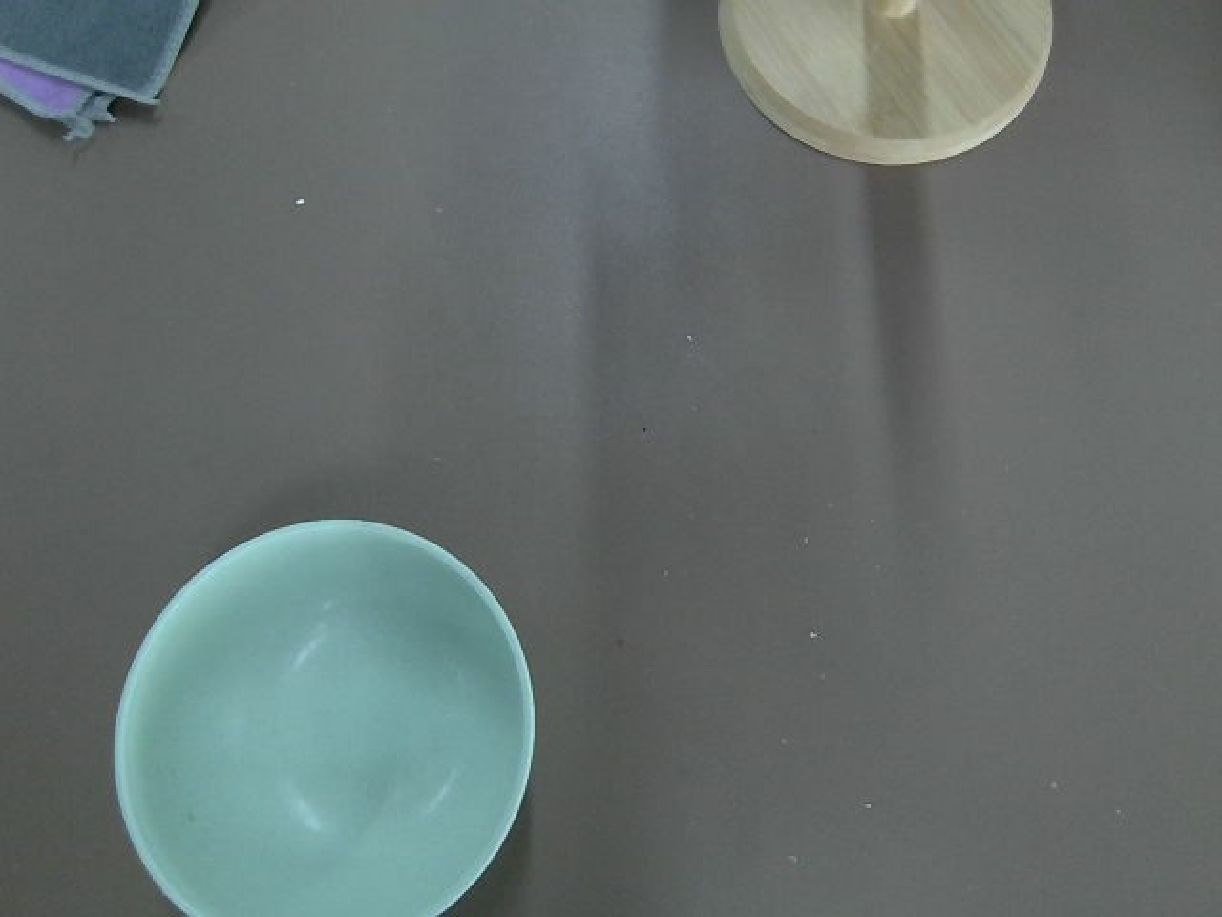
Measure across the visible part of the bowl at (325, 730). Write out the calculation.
Real size ≈ 13.5 cm
Edges: (117, 718), (533, 718)
Size in pixels = 533 − 117 = 416 px
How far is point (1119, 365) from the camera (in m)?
0.367
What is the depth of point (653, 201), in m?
0.388
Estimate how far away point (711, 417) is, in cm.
36.5
